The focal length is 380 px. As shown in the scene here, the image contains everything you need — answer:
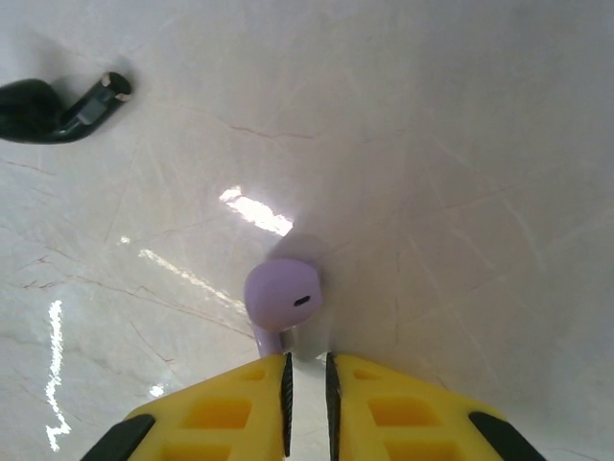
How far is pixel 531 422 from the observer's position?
8.0cm

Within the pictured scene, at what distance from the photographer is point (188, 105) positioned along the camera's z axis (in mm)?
75

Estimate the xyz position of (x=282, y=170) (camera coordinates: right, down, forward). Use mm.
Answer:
(-4, -12, 74)

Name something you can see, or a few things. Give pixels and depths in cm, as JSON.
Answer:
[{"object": "lilac earbud", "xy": [280, 297], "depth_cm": 7.7}, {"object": "black earbud", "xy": [58, 108], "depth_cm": 8.1}]

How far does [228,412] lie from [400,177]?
0.05 m

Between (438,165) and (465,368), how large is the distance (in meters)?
0.04

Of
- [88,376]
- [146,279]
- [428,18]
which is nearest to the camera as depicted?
[428,18]

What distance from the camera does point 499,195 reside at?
0.205ft

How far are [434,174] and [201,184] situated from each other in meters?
0.05

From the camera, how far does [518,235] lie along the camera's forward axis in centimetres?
6.4

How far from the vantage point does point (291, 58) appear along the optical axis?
0.212 feet

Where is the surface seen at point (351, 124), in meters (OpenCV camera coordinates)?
(0.009, -0.019, 0.066)

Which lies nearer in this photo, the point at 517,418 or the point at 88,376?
the point at 517,418

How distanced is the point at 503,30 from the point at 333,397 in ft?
0.24

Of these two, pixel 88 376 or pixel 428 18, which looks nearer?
pixel 428 18

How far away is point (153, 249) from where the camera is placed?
3.81 inches

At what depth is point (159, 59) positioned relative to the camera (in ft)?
0.24

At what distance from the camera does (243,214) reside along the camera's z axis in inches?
3.24
